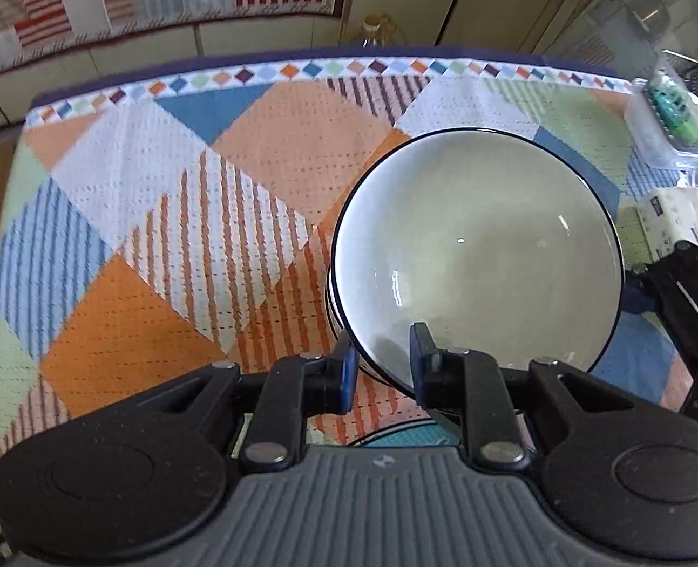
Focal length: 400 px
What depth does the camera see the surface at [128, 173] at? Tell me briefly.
In camera coordinates, the surface at [128, 173] has a depth of 30.9 centimetres.
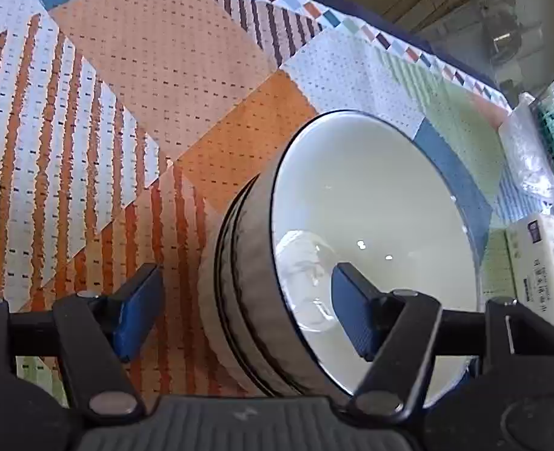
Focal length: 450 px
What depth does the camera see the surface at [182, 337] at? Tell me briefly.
In camera coordinates, the surface at [182, 337] has a depth of 21.6 centimetres.
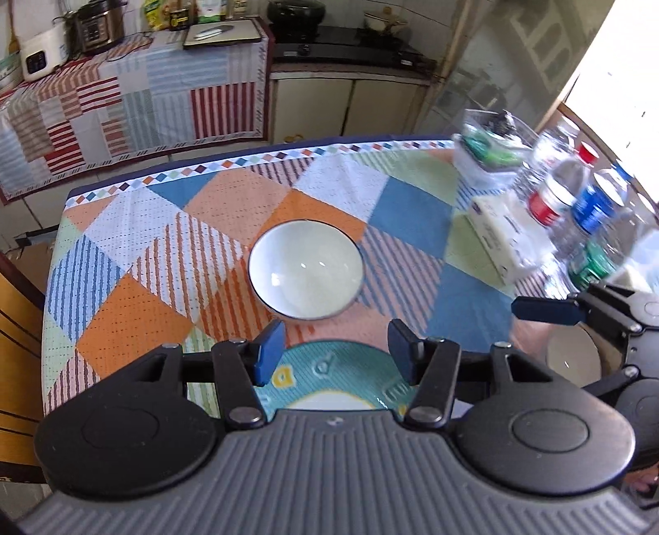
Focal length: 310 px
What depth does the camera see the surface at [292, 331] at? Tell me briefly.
In camera coordinates, the surface at [292, 331] has a depth of 33.0 centimetres.
